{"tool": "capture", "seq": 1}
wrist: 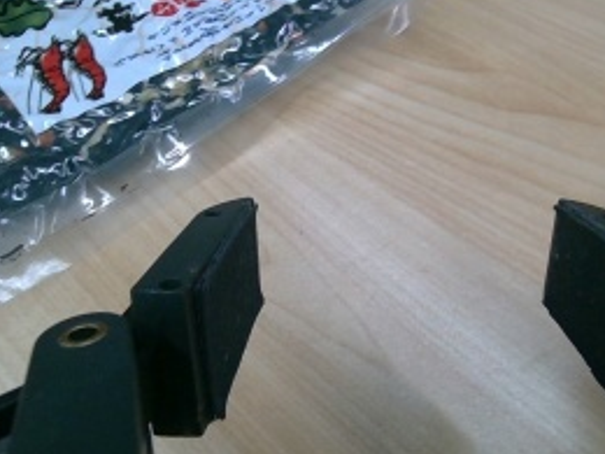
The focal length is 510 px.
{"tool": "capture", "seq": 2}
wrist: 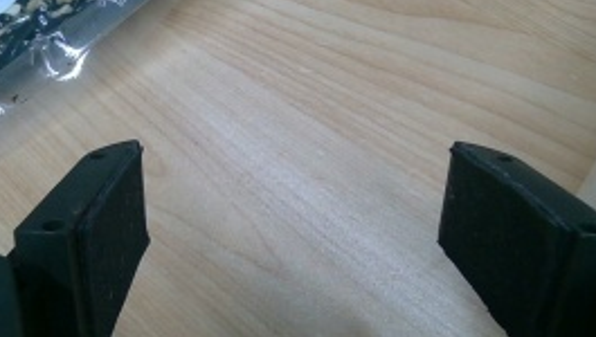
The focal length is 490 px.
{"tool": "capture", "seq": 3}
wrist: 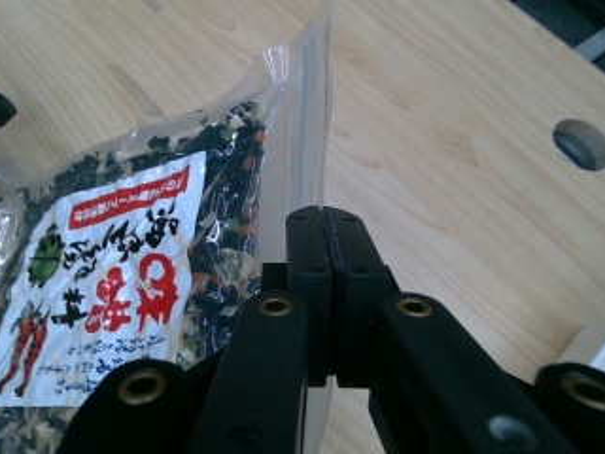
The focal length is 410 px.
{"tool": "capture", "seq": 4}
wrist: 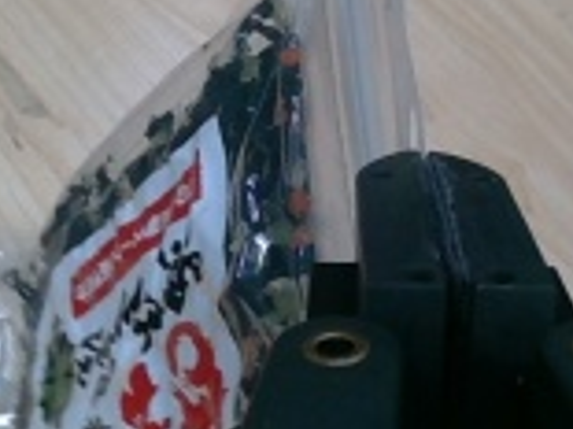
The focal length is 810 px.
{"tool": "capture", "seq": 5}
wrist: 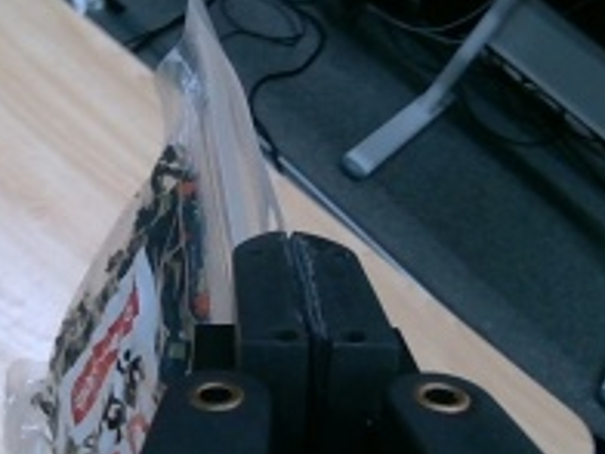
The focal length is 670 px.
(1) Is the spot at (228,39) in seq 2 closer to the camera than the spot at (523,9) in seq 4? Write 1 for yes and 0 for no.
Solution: 1
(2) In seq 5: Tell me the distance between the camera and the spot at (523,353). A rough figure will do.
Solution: 1406 mm
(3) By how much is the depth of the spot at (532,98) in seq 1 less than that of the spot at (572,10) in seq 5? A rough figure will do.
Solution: 1337 mm
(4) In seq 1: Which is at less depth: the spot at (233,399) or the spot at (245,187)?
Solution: The spot at (233,399)
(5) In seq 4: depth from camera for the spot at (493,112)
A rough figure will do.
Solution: 414 mm
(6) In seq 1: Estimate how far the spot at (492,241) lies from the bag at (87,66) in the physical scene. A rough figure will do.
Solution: 160 mm
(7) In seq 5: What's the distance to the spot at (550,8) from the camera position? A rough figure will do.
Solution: 1504 mm
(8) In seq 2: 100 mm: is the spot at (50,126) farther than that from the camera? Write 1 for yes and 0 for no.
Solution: 1
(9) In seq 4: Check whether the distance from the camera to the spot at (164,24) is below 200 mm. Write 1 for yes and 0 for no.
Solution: 0
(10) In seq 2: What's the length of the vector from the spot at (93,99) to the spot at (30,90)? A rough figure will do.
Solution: 22 mm
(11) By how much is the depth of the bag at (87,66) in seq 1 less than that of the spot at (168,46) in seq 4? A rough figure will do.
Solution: 204 mm
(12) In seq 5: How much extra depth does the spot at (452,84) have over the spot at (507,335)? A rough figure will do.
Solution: 238 mm
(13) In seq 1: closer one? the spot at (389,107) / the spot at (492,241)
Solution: The spot at (492,241)
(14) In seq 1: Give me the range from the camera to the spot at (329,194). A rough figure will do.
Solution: 177 mm
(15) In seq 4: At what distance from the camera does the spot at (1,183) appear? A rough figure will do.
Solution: 355 mm
